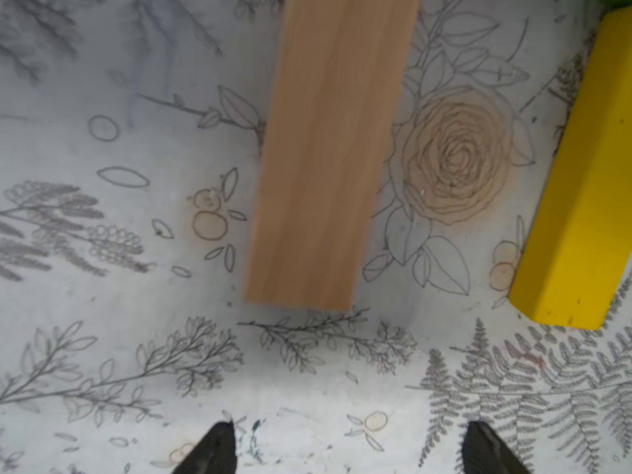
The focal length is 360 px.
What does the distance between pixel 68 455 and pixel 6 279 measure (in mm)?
54

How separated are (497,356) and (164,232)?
122 millimetres

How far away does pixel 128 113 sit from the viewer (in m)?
0.09

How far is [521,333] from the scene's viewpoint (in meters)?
0.13

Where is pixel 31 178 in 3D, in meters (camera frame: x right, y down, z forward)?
(-0.067, -0.013, 0.094)

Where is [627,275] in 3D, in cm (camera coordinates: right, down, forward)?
(12.3, 1.4, 13.1)

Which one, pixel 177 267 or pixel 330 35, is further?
pixel 177 267

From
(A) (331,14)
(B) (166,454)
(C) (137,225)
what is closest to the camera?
(A) (331,14)

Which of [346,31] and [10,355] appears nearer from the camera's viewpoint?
[346,31]

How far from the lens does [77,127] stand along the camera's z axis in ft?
0.30

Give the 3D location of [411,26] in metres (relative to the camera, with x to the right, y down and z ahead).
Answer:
(0.023, -0.046, 0.083)

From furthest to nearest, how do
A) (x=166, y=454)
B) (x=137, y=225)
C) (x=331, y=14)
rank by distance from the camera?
(x=166, y=454), (x=137, y=225), (x=331, y=14)

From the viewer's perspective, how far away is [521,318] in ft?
0.42

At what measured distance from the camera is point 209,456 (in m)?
0.08

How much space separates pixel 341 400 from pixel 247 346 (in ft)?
0.13

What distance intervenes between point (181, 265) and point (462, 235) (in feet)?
0.28

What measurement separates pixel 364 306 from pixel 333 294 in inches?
0.90

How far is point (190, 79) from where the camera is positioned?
9.2cm

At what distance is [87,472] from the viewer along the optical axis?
0.12 metres

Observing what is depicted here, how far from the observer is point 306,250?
3.71 inches

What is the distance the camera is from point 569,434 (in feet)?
0.49

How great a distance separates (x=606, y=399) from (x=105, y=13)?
21.8 centimetres

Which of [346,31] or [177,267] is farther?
[177,267]
